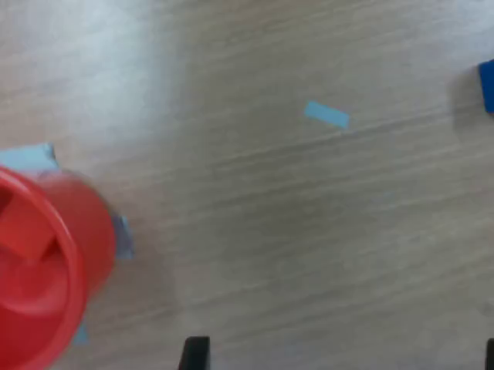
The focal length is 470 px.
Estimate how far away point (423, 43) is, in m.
0.241
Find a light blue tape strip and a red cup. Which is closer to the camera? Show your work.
Light blue tape strip: at (316, 111), depth ≈ 24.6 cm
Red cup: at (57, 233), depth ≈ 18.1 cm
Comparison: 18.1 < 24.6
Answer: red cup
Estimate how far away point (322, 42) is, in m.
0.242
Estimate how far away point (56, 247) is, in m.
0.250
